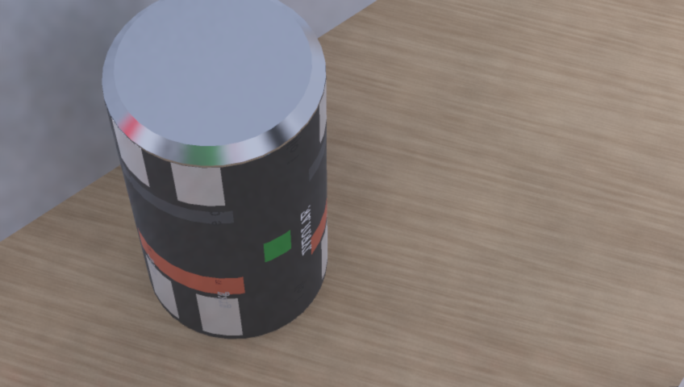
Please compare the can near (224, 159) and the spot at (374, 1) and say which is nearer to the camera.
can near (224, 159)
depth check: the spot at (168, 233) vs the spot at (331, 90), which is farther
spot at (331, 90)
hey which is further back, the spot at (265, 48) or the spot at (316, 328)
spot at (316, 328)
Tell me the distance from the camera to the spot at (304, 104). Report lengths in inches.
14.8
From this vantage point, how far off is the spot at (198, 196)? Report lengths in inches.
15.1
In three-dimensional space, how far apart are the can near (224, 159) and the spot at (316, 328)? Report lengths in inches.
4.8
